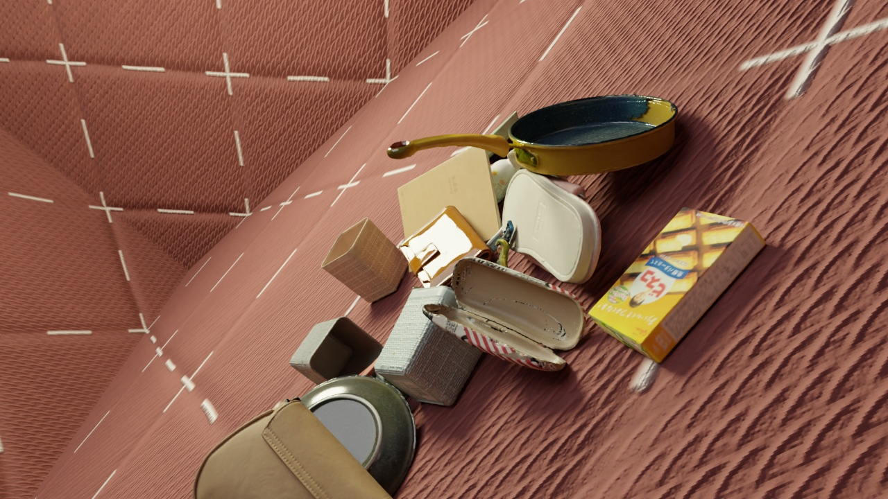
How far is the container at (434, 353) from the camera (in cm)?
74.3
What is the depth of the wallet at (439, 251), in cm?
91.9
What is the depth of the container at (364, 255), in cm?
108.5
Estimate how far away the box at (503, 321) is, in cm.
64.7
